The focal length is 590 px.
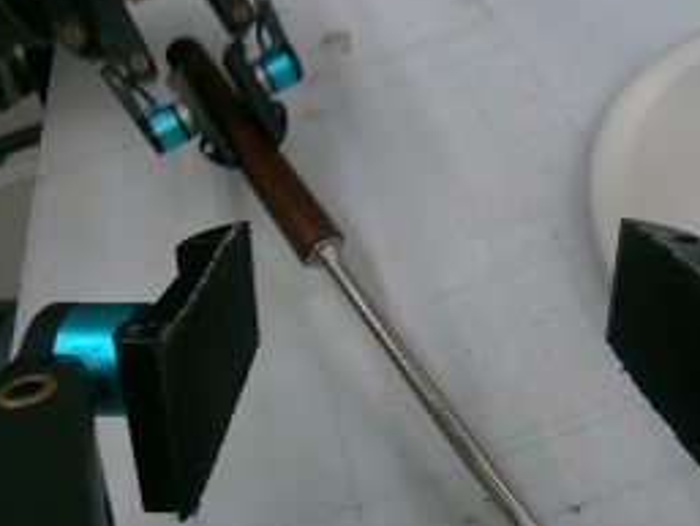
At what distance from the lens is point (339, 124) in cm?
27.5

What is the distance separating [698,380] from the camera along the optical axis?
3.16 inches

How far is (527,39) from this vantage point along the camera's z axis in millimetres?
277

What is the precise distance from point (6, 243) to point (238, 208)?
3.940 ft

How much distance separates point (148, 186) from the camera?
28.2 centimetres

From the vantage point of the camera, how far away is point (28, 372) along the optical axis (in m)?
0.069

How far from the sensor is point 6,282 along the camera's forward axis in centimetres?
119.6

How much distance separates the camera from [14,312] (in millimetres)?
372

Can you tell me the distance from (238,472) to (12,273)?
1195 mm

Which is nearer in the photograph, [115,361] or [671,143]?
[115,361]

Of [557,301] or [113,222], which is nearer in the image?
[557,301]

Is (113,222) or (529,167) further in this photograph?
(113,222)

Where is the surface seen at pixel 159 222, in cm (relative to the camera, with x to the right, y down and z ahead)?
(-8.5, -1.9, 26.7)

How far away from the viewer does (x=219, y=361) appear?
0.090 meters

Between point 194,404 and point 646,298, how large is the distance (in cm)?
7.0

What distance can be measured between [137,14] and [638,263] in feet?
1.227

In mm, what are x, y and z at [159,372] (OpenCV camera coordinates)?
(-22, 13, 70)

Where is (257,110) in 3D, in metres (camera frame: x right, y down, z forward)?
(-0.034, -0.057, 0.220)

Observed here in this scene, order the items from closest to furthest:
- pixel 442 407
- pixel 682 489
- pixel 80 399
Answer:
pixel 80 399
pixel 682 489
pixel 442 407

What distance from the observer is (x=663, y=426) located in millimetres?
170

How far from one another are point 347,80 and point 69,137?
0.153m

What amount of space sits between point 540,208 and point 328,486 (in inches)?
4.93

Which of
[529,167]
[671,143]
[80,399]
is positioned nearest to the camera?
[80,399]
